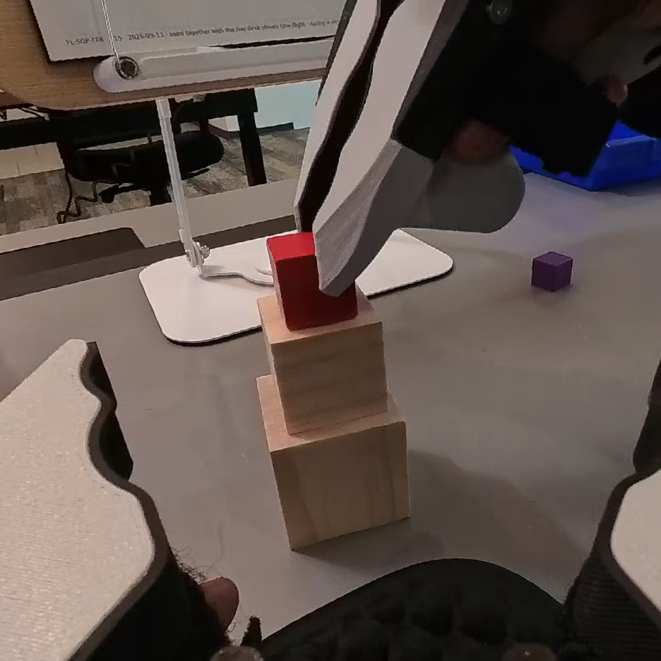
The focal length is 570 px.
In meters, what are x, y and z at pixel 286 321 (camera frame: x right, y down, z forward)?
(-0.014, -0.002, 0.199)

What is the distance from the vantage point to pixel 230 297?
1.417 ft

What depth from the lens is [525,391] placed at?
0.29 meters

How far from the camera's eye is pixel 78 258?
0.55 m

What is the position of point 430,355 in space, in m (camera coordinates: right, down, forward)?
(0.062, 0.016, 0.336)

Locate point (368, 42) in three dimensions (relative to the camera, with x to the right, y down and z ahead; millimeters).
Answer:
(13, -88, 179)

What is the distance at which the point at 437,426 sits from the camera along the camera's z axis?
278 mm

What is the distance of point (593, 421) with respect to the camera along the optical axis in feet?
0.87

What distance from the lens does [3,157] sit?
4682 mm

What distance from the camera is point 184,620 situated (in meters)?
0.08

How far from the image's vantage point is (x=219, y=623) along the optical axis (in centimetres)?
13.2

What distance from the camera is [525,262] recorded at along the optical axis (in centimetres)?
44.3
